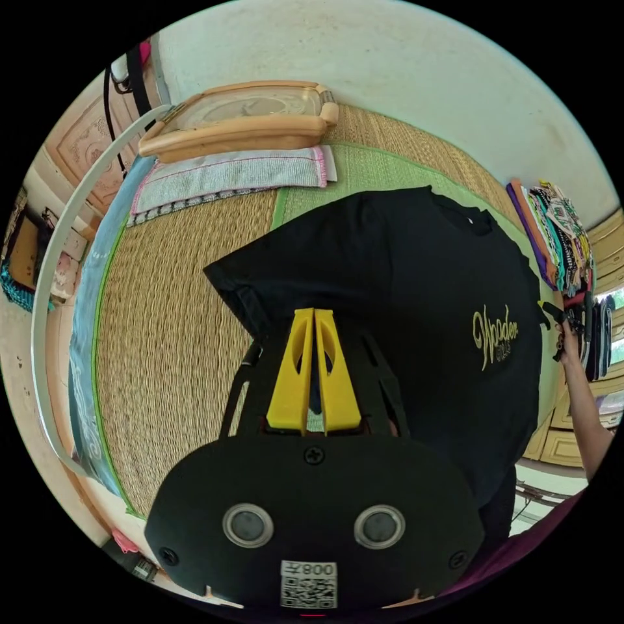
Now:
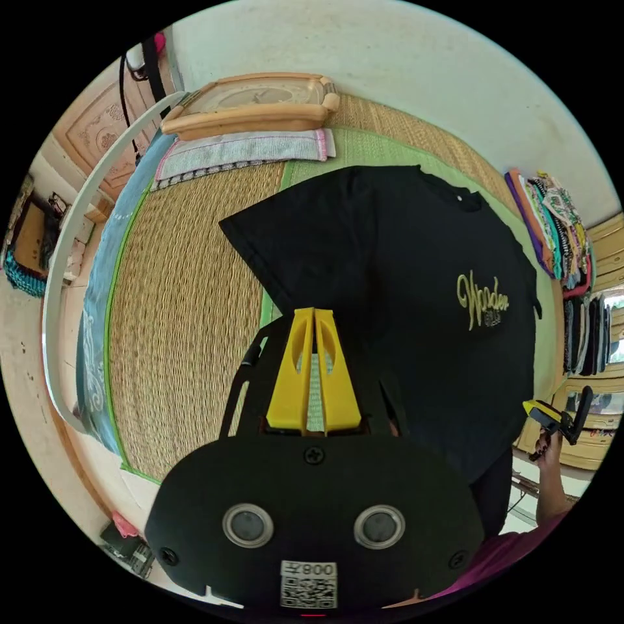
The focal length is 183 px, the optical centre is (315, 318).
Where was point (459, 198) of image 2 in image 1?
[471, 221]
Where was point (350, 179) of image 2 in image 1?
[359, 209]
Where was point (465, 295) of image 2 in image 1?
[480, 334]
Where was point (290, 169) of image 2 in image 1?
[284, 199]
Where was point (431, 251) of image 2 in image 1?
[448, 293]
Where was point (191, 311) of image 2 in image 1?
[179, 382]
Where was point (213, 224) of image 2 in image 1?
[194, 274]
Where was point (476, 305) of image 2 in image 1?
[490, 342]
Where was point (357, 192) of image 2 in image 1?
[365, 226]
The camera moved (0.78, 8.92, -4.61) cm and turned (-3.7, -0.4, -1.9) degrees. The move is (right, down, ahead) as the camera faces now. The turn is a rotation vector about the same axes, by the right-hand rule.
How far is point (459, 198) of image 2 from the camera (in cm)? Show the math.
In image 1: (471, 221)
Lens distortion: too large to triangulate
Depth by eye ~ 38.2 cm
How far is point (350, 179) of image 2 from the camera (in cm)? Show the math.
In image 1: (359, 209)
Lens distortion: too large to triangulate
Depth by eye ~ 32.7 cm
